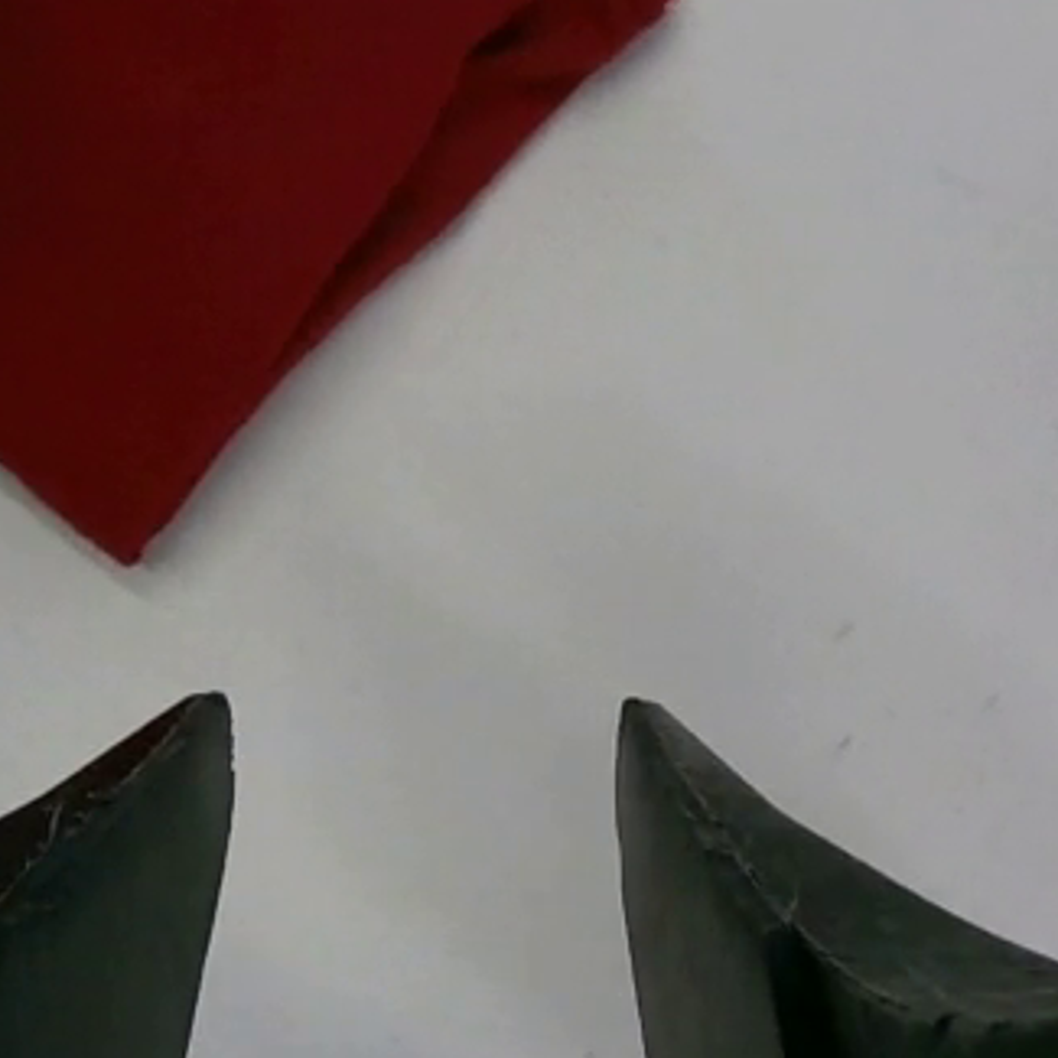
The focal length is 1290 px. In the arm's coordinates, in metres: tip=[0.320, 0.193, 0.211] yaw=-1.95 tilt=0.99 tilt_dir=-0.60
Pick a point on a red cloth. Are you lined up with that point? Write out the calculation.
Red cloth: pixel (66, 96)
Spot straight below the gripper: (214, 698)
Gap right in the image ≈ -0.043 m
Gap up in the image ≈ 0.153 m
Image right, in the arm's axes = (cos(yaw), sin(yaw)) = (cos(-1.95), sin(-1.95)) = (-0.370, -0.929)
Image up, in the arm's axes = (-sin(yaw), cos(yaw)) = (0.929, -0.370)
Move = gap right * image right + gap up * image up = -0.043 * (-0.370, -0.929) + 0.153 * (0.929, -0.370) = (0.158, -0.017) m
Target = tip + move = (0.320, 0.193) + (0.158, -0.017) = (0.478, 0.176) m
Distance to move = sqrt(0.158^2 + (-0.017)^2) = 0.159 m
Lined up (within 0.02 m)? 0.159 >= 0.02, so no
